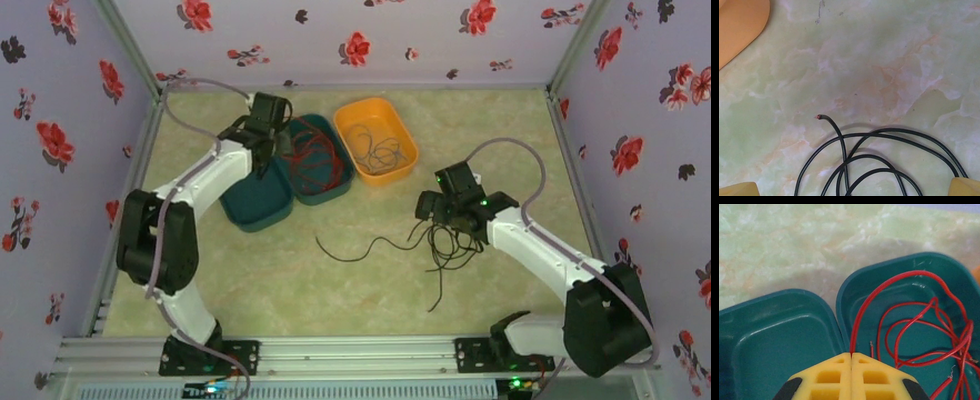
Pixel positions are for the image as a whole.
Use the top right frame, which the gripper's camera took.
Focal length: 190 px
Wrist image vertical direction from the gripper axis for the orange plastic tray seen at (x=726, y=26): up
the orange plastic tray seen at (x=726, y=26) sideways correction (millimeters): 104 to the left
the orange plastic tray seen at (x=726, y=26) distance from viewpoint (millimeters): 155
